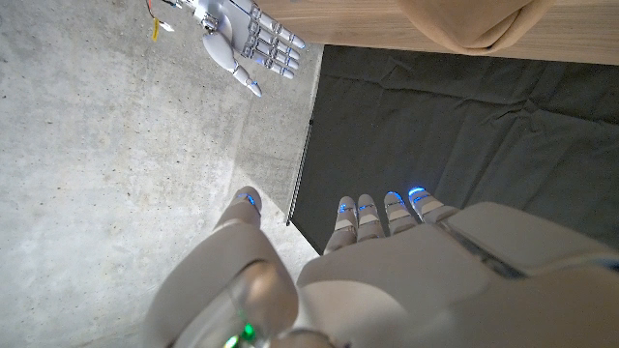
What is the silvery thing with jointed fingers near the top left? It is a robotic hand.
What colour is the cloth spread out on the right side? Black
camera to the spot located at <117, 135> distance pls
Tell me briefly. It's roughly 70.7 cm from the lens.
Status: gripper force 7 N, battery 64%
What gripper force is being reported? 7 N
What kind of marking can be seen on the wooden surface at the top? Wood grain lines
